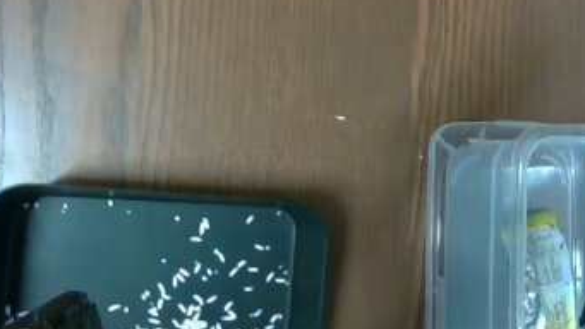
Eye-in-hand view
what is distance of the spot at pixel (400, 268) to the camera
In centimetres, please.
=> 40 centimetres.
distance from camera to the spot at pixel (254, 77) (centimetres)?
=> 37 centimetres.
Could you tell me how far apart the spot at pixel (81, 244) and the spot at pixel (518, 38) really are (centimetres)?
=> 34 centimetres.
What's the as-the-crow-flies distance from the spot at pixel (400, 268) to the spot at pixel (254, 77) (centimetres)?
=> 17 centimetres.
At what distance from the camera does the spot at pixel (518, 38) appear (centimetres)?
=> 41 centimetres.
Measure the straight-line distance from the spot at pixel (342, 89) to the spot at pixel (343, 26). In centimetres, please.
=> 4 centimetres.
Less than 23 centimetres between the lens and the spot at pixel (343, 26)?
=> No.
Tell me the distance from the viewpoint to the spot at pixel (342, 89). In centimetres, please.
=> 38 centimetres.
